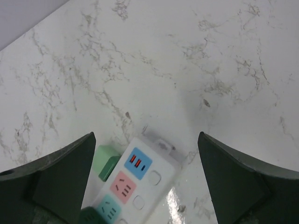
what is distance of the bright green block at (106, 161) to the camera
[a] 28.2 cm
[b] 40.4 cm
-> a
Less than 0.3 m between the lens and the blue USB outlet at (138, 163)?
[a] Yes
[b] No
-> a
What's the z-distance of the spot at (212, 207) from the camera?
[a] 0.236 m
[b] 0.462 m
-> a
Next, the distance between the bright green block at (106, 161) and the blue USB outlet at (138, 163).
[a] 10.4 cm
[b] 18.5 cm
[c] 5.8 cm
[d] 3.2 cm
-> c
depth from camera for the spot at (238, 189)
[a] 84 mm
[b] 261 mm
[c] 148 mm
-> a
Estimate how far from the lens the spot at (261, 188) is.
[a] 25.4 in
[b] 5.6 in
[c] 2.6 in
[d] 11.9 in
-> c
